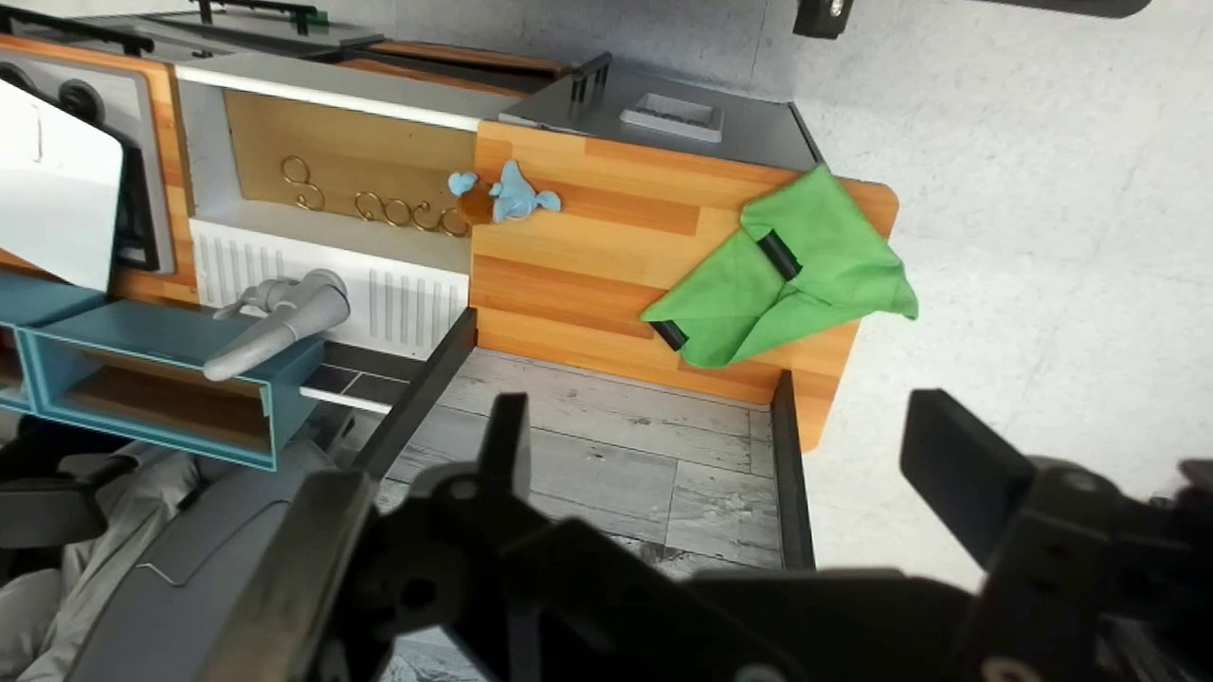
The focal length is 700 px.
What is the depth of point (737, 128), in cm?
81.2
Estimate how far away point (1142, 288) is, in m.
1.162
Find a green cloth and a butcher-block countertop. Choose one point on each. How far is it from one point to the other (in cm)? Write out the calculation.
Green cloth: pixel (823, 270), depth ≈ 62.5 cm
Butcher-block countertop: pixel (588, 260), depth ≈ 70.6 cm
Offset across the image ≈ 21.5 cm
Depth offset = 70.6 − 62.5 = 8.1 cm
Distance = √(offset across the image² + depth offset²) = √(21.5² + 8.1²) = 23.0 cm
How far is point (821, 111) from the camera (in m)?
1.134
